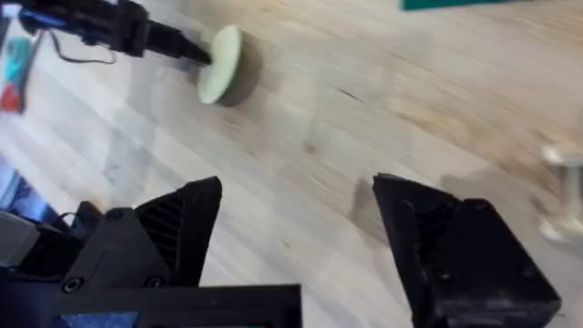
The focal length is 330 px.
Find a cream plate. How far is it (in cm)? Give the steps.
Pixel: (219, 62)
Edges: (204, 103), (237, 26)
Apparent span = √((237 − 204)² + (103 − 26)²) = 84 px
True span ≈ 11.7 cm
Distance = focal length × true span ÷ apparent span = 330 × 11.7 ÷ 84 = 46.0 cm
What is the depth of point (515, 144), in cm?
34.1
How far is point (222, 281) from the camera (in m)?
0.484
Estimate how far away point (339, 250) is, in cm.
41.2
